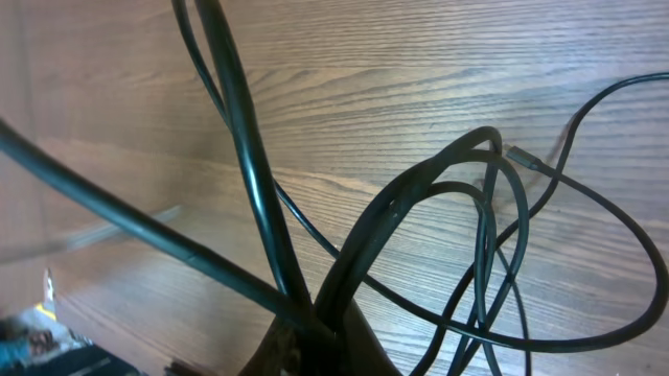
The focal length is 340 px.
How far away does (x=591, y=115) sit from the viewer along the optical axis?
279 millimetres

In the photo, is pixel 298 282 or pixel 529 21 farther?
pixel 529 21

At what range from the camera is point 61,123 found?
649 millimetres

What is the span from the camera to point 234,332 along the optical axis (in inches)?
20.15

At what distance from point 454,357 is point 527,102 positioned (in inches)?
9.90

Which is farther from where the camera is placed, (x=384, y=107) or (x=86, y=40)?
(x=86, y=40)

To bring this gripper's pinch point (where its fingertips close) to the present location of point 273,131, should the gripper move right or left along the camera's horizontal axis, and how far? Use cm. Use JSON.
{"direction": "left", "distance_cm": 7.3}

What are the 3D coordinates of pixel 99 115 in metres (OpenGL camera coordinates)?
(-0.406, 0.124, -0.589)

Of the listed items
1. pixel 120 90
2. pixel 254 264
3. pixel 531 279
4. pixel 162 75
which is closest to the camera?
pixel 531 279

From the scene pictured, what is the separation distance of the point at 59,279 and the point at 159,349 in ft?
1.101

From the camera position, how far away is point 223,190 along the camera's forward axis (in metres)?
0.480

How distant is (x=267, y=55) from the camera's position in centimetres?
41.5

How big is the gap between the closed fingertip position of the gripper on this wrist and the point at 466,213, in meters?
0.274

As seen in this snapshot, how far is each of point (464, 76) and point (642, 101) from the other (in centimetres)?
13.5

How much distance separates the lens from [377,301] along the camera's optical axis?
0.393 m

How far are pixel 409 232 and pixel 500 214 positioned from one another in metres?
0.091

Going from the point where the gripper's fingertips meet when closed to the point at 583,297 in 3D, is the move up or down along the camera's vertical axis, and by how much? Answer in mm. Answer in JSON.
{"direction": "down", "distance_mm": 64}

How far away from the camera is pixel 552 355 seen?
12.56 inches

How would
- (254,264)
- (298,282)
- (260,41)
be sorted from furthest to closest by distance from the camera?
(254,264) → (260,41) → (298,282)

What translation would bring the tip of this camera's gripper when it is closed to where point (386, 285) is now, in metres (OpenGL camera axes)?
(0.062, -0.078, -0.290)

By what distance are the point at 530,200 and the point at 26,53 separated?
91.1cm

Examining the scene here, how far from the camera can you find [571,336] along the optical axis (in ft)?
1.014

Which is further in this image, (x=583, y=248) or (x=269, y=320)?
(x=269, y=320)

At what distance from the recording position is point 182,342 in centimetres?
57.3

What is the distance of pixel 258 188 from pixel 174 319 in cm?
60.3

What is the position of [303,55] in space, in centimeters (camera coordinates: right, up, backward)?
(-3.2, 15.1, -39.1)

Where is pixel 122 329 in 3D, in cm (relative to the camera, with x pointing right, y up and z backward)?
(-40.6, -27.9, -65.4)
